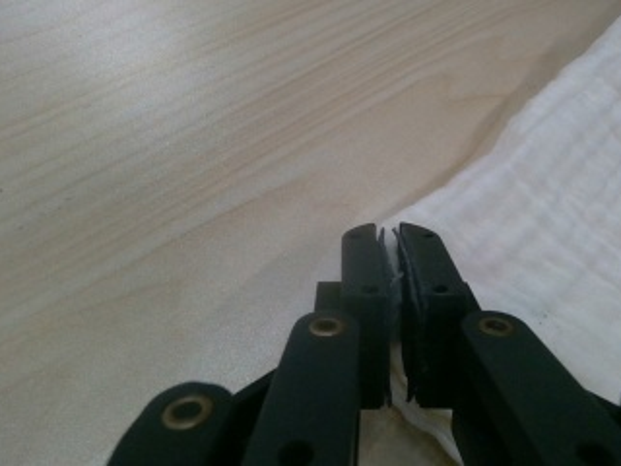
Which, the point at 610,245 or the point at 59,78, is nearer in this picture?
the point at 610,245

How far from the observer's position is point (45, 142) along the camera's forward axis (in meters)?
0.13

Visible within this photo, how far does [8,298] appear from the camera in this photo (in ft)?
0.35

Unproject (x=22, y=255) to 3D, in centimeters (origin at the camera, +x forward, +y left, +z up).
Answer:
(11.2, 7.2, -0.6)

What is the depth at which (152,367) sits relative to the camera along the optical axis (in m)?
0.10

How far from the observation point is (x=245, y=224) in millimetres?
120

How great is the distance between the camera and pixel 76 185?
0.403ft

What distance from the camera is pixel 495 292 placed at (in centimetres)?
9.3

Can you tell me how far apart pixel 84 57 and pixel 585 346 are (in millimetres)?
172

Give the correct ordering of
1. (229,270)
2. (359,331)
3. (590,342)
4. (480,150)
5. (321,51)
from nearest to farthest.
(359,331), (590,342), (229,270), (480,150), (321,51)

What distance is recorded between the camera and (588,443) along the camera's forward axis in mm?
46

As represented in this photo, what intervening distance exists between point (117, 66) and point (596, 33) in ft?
0.66

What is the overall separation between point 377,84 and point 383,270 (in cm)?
9.5

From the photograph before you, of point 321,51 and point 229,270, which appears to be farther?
point 321,51

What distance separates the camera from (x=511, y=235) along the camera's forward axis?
103 millimetres

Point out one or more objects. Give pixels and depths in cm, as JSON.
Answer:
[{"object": "cloth", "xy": [616, 241], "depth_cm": 10.8}]

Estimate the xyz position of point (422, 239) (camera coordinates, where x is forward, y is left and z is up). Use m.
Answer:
(0.088, -0.024, -0.001)

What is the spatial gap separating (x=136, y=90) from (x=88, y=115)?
0.68 inches
